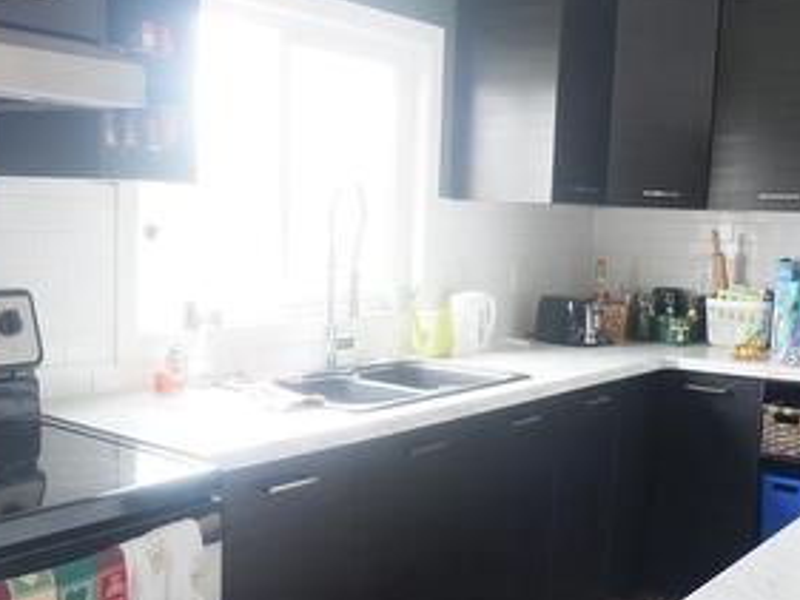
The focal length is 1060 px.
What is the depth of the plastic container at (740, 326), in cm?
385.4
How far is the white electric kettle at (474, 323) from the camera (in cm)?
352.1
